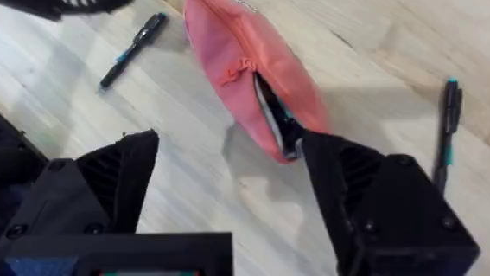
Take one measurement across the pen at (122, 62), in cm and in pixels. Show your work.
Real span ~ 13.4 cm
Endpoints: (101, 89), (163, 14)
Span in pixels = sqrt((163 - 101)**2 + (89 - 14)**2) = 97 px
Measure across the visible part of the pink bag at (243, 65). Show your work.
Real span ~ 8.9 cm
Endpoints: (214, 89), (280, 37)
Span in pixels = sqrt((280 - 214)**2 + (89 - 37)**2) = 84 px
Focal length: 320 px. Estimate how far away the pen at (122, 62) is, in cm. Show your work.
Depth = focal length * real span / span in pixels = 320 * 13.4 / 97 = 44.2 cm
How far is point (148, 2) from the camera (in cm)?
41.7
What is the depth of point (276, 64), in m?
0.298
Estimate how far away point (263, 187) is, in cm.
39.5
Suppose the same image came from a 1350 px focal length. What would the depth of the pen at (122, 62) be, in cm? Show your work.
Depth = focal length * real span / span in pixels = 1350 * 13.4 / 97 = 186.5 cm
